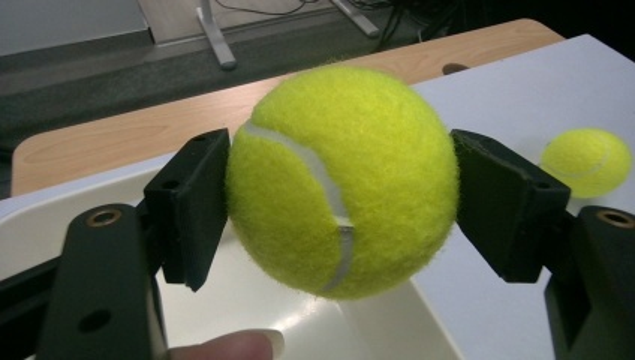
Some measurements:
open gripper how much for the tennis ball near x=342, y=183, in m?
=> 0.054m
Depth estimate for the tennis ball near x=342, y=183, please. Give it in m.
=> 0.062m
